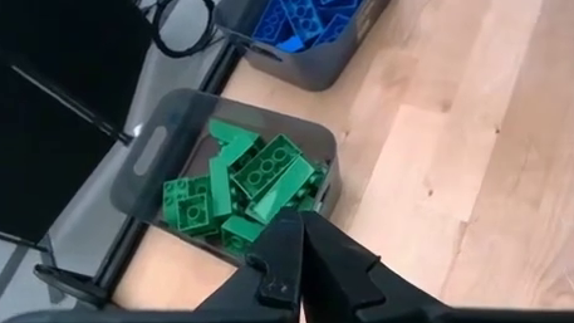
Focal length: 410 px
Q: How much further from the camera does pixel (553, 38) appear to be than pixel (554, 269)? No need to be exact. Tell me briefly.
A: That's about 8 cm.
Q: Is pixel (21, 309) more remote from the camera than pixel (346, 214)? Reply YES or NO.
A: YES
Q: How far is the green bin at (234, 177) from me, looking through this camera? No need to be exact. Tell me briefly.
A: Close to 38 cm.
Q: Is pixel (69, 28) at less than 300 cm from the camera? Reply YES or NO.
A: YES
Q: is the camera less than 76 cm away from pixel (69, 200)
Reply YES or NO.
A: NO
Q: What's the depth to pixel (508, 99)? No need to be exact. Tell me briefly.
A: Approximately 40 cm.
Q: Can you estimate how far pixel (21, 309) is from the green bin at (234, 177)? No need to be exact. Tell me briefly.
A: Roughly 154 cm.
